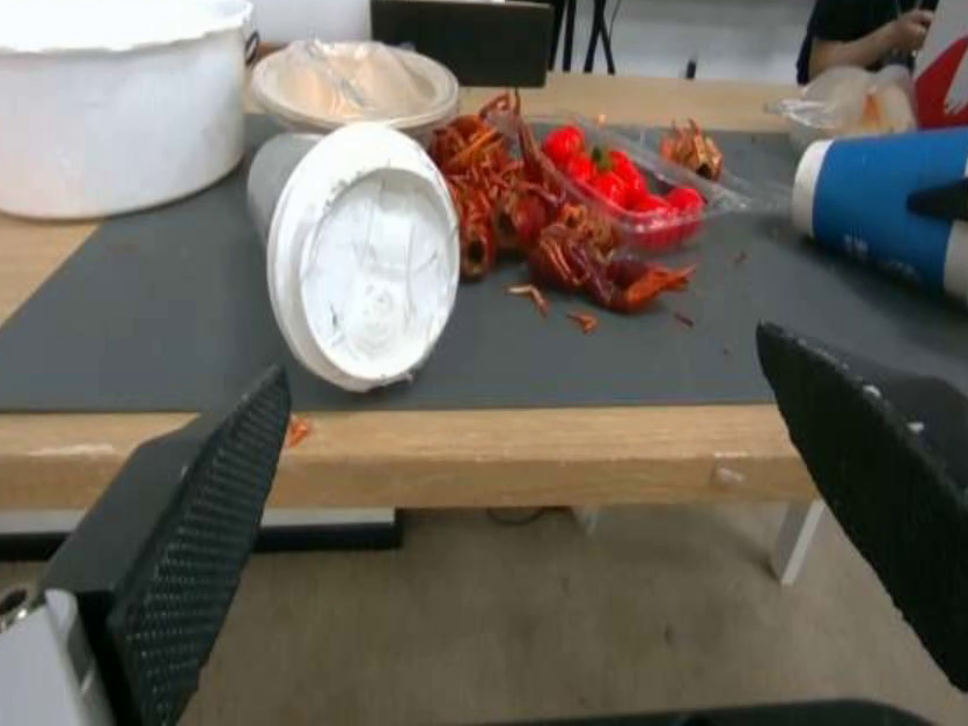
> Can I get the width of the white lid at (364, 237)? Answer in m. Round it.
0.09
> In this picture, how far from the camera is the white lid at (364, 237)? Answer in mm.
273
